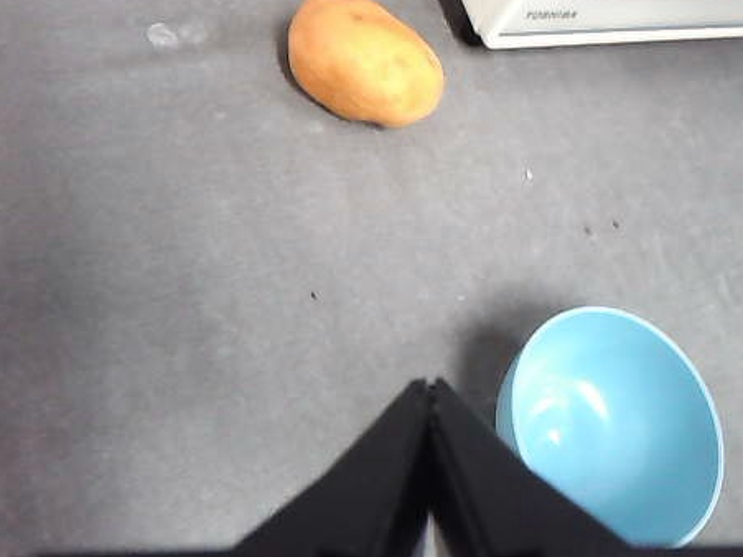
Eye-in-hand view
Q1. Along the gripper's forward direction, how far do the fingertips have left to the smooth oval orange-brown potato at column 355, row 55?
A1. 12.4 in.

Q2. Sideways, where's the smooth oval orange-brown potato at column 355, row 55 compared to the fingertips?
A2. Left 1.6 in.

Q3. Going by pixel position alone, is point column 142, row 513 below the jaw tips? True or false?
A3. True.

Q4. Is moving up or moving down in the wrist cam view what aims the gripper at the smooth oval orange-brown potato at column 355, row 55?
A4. Up.

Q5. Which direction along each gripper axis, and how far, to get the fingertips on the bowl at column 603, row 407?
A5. Right 3.8 in, down 6.1 in, forward 10.0 in.

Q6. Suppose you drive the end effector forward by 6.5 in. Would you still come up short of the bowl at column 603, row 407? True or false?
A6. True.

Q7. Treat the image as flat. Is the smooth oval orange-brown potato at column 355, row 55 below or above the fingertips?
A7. Above.

